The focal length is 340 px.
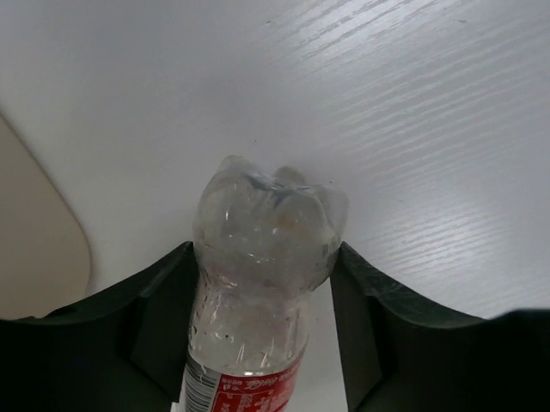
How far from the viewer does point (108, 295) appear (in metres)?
0.086

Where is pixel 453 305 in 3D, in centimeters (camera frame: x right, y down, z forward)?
(8.6, 4.6, 16.4)

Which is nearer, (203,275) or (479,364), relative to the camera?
(479,364)

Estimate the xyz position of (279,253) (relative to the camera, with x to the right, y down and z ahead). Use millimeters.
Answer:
(1, 17, 131)

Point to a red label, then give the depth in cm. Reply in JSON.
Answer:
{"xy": [256, 392], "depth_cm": 13.0}

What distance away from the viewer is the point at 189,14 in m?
0.142

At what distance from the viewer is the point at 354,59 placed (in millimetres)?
139

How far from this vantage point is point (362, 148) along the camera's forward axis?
0.149m

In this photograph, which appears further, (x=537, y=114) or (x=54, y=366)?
(x=537, y=114)

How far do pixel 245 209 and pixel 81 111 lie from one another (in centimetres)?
9.7

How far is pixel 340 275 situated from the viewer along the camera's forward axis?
4.45 inches

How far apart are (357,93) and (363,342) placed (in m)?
0.103

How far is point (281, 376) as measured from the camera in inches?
5.30

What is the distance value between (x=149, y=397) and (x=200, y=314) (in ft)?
0.153

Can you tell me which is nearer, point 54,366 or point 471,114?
point 54,366

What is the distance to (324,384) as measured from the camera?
187mm

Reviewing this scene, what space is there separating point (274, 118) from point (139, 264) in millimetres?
106

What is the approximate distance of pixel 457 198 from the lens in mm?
149
